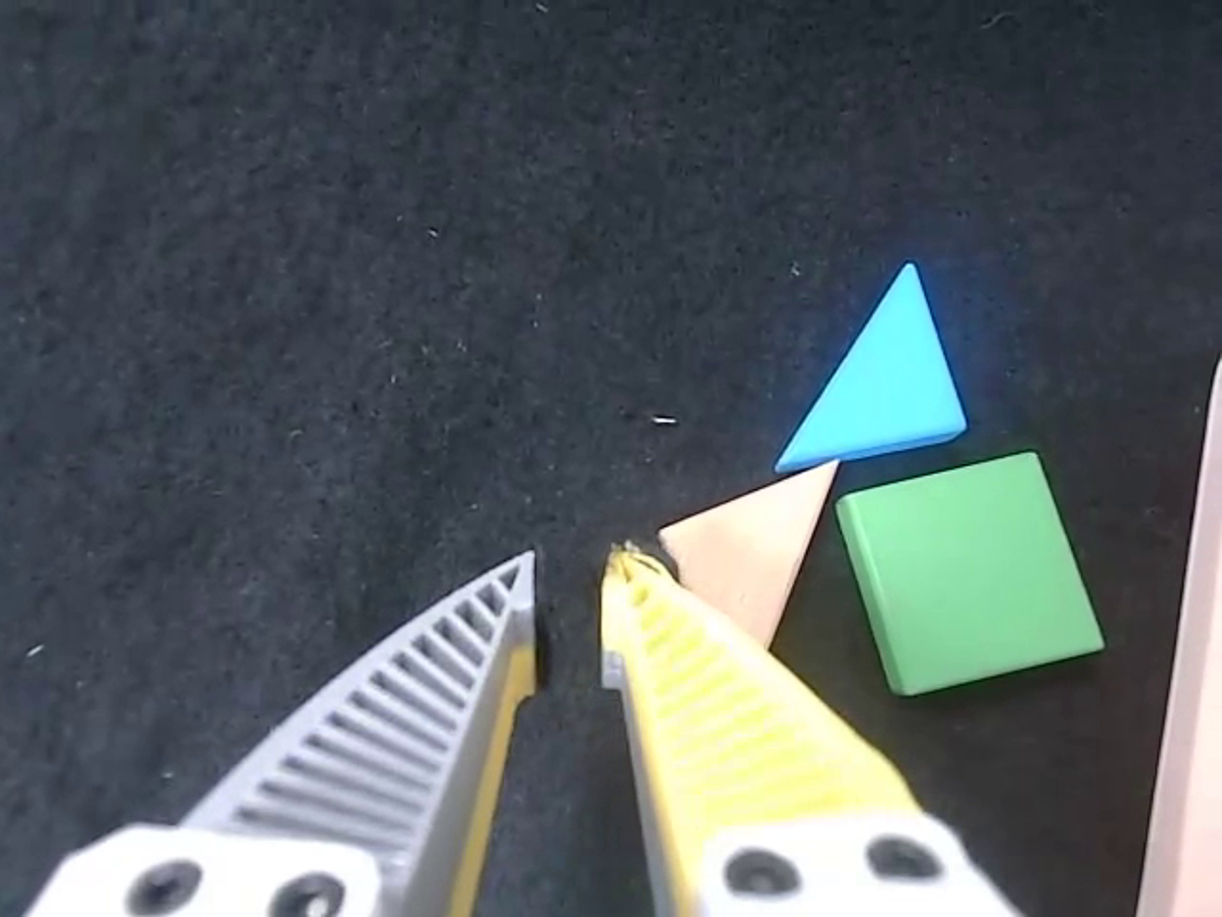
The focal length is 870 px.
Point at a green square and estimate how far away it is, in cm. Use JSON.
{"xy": [965, 570], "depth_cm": 14.4}
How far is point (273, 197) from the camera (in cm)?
17.3
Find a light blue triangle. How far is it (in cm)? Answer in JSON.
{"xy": [877, 383], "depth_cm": 15.3}
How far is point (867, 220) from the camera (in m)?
0.169
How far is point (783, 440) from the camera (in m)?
0.159
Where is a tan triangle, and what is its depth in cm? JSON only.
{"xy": [745, 558], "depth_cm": 14.7}
